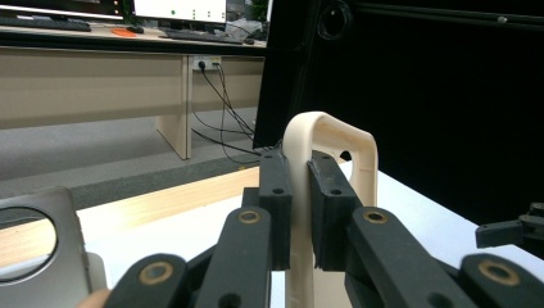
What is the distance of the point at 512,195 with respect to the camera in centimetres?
90.2

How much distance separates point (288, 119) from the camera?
1.589m

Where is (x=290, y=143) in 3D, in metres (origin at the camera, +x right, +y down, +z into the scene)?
(0.008, -0.005, 0.115)

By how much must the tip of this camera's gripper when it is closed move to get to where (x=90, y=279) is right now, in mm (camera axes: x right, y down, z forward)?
(-156, 94, 110)

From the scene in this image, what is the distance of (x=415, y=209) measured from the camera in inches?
19.97

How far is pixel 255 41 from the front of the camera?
174.8cm

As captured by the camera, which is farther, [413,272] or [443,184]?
[443,184]

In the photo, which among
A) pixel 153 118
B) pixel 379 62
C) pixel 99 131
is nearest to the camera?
pixel 379 62

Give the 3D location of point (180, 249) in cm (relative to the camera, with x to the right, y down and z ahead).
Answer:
(-11.9, 12.4, 36.1)

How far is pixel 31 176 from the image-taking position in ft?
4.930

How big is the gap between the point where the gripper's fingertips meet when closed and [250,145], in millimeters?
2027

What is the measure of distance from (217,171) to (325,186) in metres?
1.753

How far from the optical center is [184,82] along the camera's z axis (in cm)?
159.5

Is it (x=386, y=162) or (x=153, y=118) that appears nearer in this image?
(x=386, y=162)

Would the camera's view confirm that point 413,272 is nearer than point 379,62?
Yes

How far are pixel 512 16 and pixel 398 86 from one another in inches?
15.39

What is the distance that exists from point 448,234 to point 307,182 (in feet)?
1.546

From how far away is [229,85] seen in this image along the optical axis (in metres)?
1.756

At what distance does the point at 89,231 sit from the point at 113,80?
4.109 feet

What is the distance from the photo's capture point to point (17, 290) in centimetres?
19.2

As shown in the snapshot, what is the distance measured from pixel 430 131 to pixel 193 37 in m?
1.288

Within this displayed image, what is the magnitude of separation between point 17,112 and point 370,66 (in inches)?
63.59

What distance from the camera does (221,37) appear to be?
5.610 ft

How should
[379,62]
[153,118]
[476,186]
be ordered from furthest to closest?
1. [153,118]
2. [379,62]
3. [476,186]

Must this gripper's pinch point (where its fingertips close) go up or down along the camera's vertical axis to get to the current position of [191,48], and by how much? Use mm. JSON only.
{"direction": "up", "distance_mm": 443}

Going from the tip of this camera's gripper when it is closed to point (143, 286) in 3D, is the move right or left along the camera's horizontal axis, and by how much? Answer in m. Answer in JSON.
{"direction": "left", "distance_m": 0.034}

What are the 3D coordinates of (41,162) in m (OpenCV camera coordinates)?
(-1.356, 0.047, 1.627)
